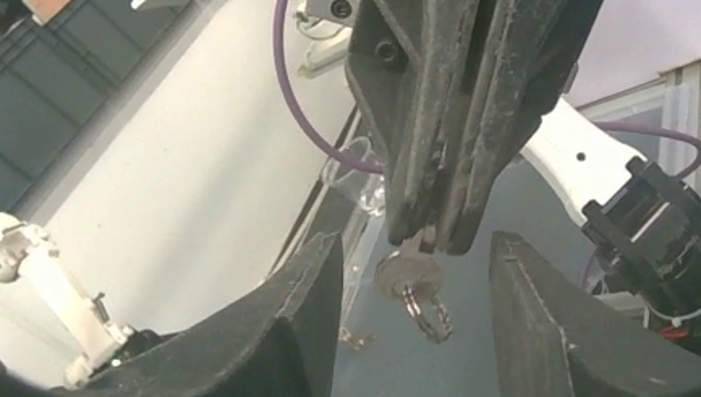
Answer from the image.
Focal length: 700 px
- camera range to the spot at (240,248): 2.55m
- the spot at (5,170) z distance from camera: 2.14m
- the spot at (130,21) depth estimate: 2.44m
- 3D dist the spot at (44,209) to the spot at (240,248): 0.65m
